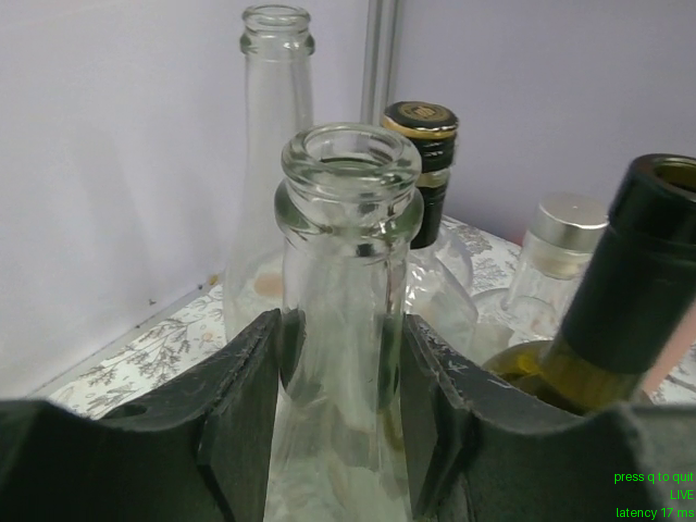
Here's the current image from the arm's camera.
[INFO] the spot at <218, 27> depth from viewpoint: 40.9 centimeters
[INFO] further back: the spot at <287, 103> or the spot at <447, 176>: the spot at <287, 103>
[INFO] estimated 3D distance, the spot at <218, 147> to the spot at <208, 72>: 7.2 centimeters
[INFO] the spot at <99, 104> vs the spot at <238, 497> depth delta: 27.7 centimeters
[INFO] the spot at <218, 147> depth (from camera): 46.5 centimeters
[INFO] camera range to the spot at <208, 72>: 42.1 centimeters
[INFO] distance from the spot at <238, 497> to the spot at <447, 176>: 13.2 centimeters
